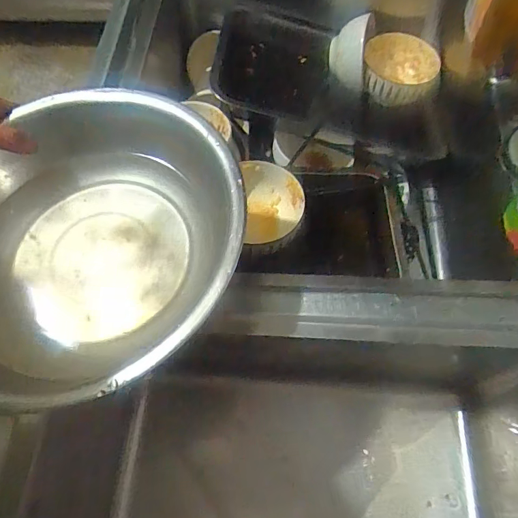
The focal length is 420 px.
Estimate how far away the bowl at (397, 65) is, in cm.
68.3
